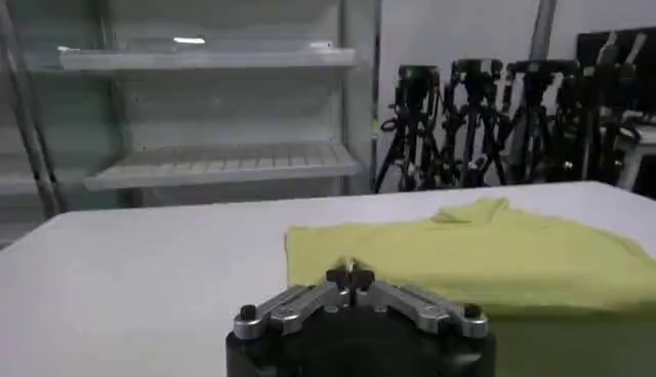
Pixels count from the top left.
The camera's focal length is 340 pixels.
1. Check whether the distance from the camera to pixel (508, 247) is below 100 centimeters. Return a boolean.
true
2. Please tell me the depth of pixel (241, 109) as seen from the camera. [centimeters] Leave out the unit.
142.7
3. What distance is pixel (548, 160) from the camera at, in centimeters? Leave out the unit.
138.3
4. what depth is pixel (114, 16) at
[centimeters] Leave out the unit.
127.3
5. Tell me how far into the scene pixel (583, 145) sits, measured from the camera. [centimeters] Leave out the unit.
143.1
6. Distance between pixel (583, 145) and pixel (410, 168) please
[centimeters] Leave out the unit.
78.6
